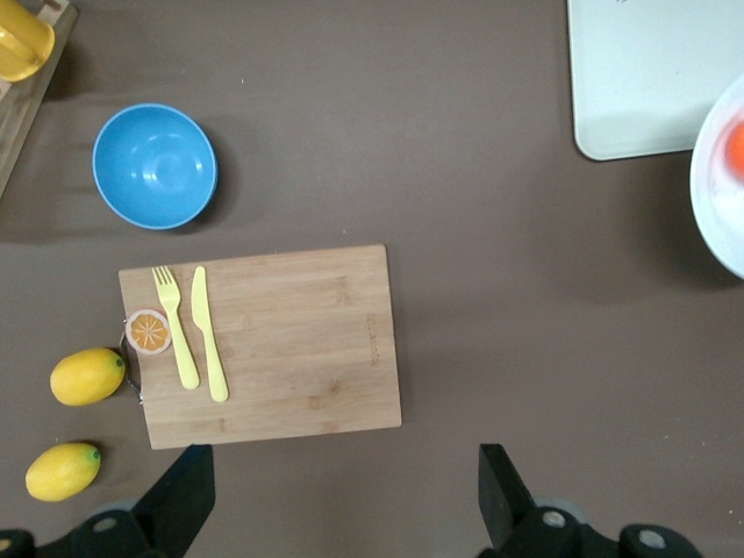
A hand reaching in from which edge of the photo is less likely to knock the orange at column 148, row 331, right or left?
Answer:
Right
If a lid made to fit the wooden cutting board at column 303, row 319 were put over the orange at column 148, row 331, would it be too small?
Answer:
No
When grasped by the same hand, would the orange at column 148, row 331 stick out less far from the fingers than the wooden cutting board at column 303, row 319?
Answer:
Yes
